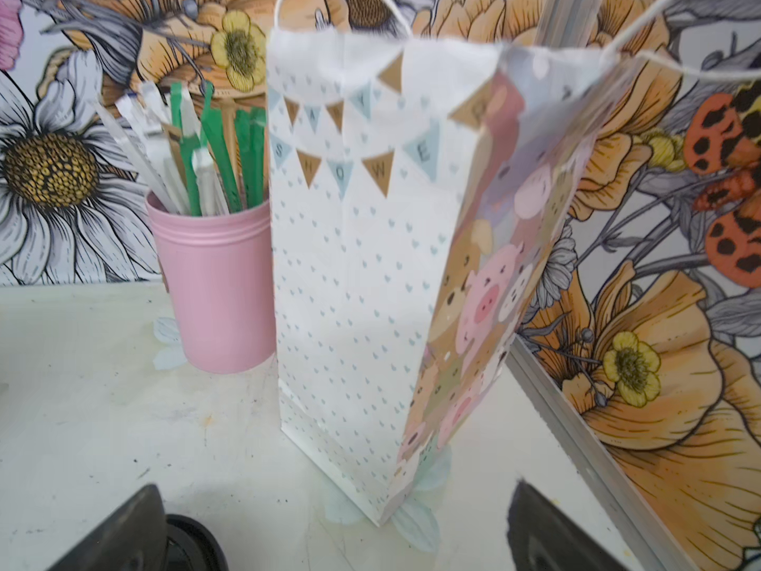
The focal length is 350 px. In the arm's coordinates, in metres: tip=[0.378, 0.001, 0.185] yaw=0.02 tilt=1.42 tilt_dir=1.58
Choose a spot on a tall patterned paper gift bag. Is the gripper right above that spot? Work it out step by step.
Tall patterned paper gift bag: pixel (360, 294)
Spot straight below the gripper: below the picture
Offset right in the picture ≈ 0.015 m
Offset up in the picture ≈ 0.098 m
Picture right, in the arm's axes = (cos(yaw), sin(yaw)) = (cos(0.02), sin(0.02)) = (1.000, 0.020)
Picture up, in the arm's axes = (-sin(yaw), cos(yaw)) = (-0.020, 1.000)
Move = offset right × picture right + offset up × picture up = 0.015 × (1.000, 0.020) + 0.098 × (-0.020, 1.000) = (0.013, 0.098) m
Target = tip + move = (0.378, 0.001) + (0.013, 0.098) = (0.391, 0.099) m
Distance to move = √(0.013² + 0.098²) = 0.099 m
Lined up (within 0.02 m)? 0.099 ≥ 0.02, so no
